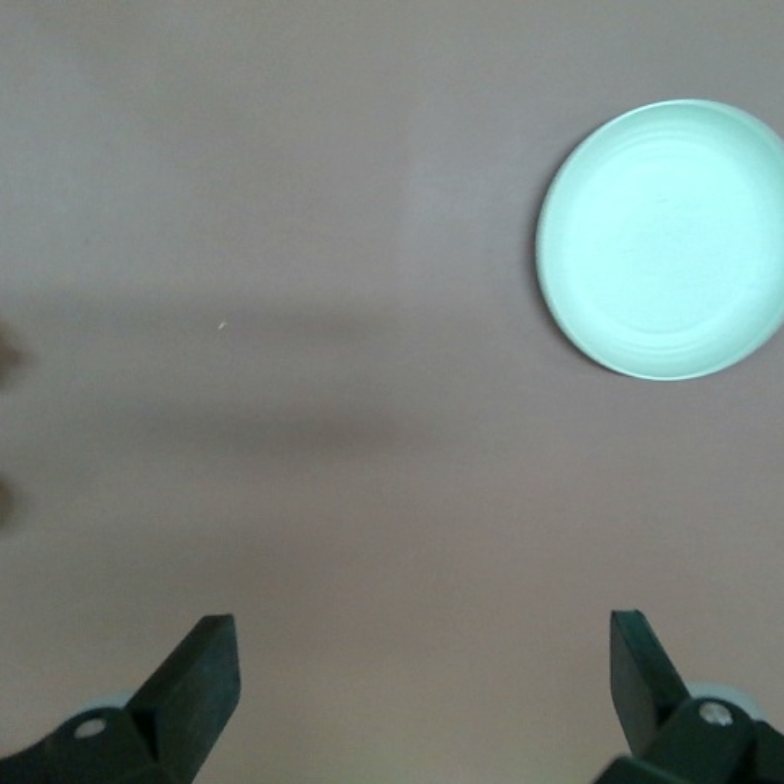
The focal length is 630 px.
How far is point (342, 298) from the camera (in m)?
0.548
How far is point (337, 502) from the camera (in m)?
0.588
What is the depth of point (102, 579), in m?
0.601
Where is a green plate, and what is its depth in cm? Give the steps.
Location: (678, 216)
Endpoints: (676, 102), (676, 378)
Size in the image = 378 − 102 = 276 px
Actual size ≈ 22.8 cm
Depth = focal length × actual size ÷ size in the image = 630 × 22.8 ÷ 276 = 52.0 cm
